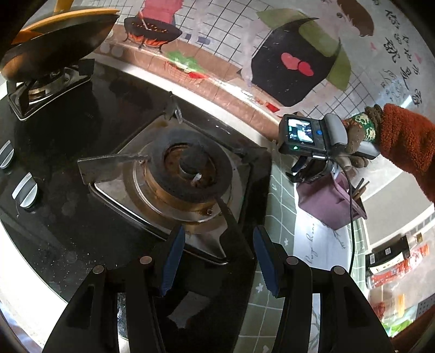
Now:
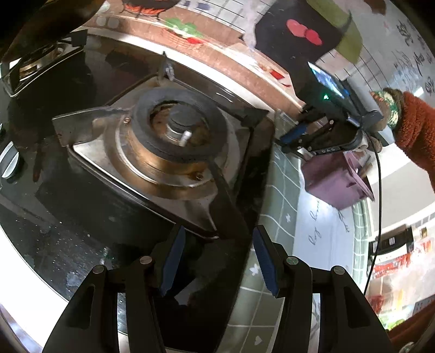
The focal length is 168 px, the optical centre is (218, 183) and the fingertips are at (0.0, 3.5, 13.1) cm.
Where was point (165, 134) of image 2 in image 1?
[178, 174]
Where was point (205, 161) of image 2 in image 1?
[214, 199]
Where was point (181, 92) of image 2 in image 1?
[189, 133]
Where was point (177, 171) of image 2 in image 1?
[191, 208]
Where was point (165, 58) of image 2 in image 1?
[172, 98]
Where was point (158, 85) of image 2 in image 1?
[166, 124]
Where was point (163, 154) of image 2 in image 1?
[177, 194]
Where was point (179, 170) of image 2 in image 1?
[192, 207]
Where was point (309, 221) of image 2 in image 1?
[305, 243]
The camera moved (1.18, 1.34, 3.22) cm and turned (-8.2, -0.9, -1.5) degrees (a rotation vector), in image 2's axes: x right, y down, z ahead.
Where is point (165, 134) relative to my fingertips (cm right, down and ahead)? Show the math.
Same point in image 1: (178, 174)
Lens distortion: too large to triangulate
Estimated depth ≈ 17.8 cm
Right of the camera ≈ -6.0 cm
Down from the camera ≈ -5.6 cm
From the fingertips = (right, down, depth) - fingertips = (-6.0, -5.6, 17.8) - (0.0, 3.5, 13.1) = (-6.0, -9.1, 4.7) cm
Between the fingers? no
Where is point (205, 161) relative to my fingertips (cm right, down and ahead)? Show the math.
Same point in image 1: (214, 199)
Lens distortion: small
Without the rotation = (214, 199) rotated by (8.2, 0.9, 1.5) degrees = (217, 175)
Shift in y = 175 - 161 = 14 px
Pixels from centre = 175 - 183 = -8 px
Depth = (focal length × move down - pixels from centre × move ahead) / shift = (168 × 1.34 - (-8) × 3.22) / 14 = (225.12 - (-25.76)) / 14 = 250.88 / 14 = 17.9 cm
Right of the camera = (x - centre x) × depth / focal length = (205 - 218) × 17.9 / 168 = -1.4 cm
Down from the camera = (y - centre y) × depth / focal length = (161 - 183) × 17.9 / 168 = -2.3 cm
From the fingertips = (right, down, depth) - fingertips = (-1.4, -2.3, 17.9) - (0.0, 3.5, 13.1) = (-1.4, -5.8, 4.8) cm
Between the fingers? no
